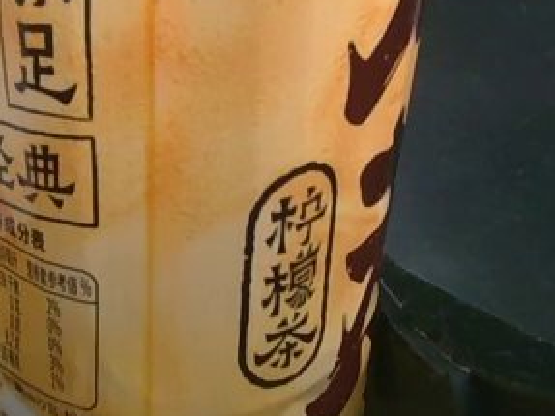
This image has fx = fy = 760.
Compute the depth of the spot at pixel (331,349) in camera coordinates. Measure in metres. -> Maybe 0.081 metres.
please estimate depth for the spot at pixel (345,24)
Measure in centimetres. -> Roughly 6.2 centimetres from the viewpoint.
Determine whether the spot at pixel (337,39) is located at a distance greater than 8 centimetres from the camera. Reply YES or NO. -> NO
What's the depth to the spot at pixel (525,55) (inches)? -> The depth is 18.7 inches.
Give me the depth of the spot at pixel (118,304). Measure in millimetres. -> Somewhere near 68 millimetres.
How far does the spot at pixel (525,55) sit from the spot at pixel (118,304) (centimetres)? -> About 45.1 centimetres apart.
